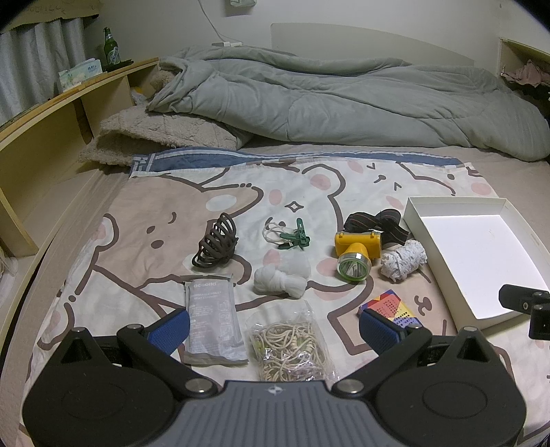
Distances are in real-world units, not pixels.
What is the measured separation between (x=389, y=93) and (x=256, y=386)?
942 mm

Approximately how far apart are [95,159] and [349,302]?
772 millimetres

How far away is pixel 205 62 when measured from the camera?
0.608 m

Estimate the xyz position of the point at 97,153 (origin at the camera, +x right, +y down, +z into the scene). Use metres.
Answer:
(-0.535, -0.296, 0.599)

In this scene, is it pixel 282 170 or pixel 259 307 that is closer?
pixel 259 307

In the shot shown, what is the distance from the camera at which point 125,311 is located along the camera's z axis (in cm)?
32.2

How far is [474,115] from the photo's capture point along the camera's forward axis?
65.5 cm

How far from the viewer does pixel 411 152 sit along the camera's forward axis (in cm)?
65.2

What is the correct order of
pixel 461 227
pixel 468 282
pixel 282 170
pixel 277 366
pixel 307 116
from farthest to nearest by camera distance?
pixel 307 116
pixel 282 170
pixel 461 227
pixel 468 282
pixel 277 366

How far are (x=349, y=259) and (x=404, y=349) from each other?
10.83 inches

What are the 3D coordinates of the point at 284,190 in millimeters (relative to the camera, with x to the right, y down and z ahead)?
(21, -128, 531)

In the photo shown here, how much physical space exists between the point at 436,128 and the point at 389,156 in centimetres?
30.0

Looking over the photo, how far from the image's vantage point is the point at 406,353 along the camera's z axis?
0.073 metres

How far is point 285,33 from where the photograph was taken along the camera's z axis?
859 millimetres

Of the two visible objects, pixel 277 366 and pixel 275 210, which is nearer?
pixel 277 366

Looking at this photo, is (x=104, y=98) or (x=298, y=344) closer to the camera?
(x=298, y=344)

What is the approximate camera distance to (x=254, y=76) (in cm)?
69.9

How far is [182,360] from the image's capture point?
28.1 cm

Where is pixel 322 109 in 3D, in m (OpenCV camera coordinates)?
(0.147, -0.427, 0.684)

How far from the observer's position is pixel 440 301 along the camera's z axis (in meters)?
0.325

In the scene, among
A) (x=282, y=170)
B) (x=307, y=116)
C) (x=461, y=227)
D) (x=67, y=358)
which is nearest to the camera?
(x=67, y=358)

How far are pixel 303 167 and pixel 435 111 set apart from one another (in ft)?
1.902

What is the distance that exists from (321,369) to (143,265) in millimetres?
316
